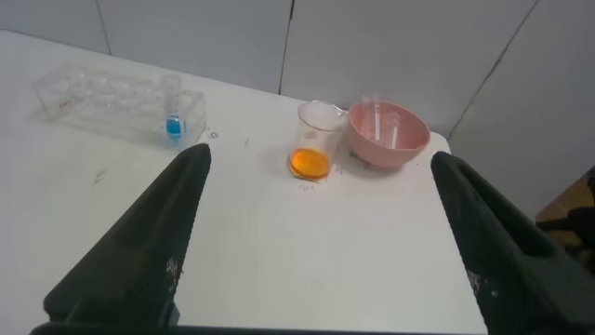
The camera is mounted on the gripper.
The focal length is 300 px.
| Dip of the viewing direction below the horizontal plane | 43° |
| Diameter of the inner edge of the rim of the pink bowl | 6 inches |
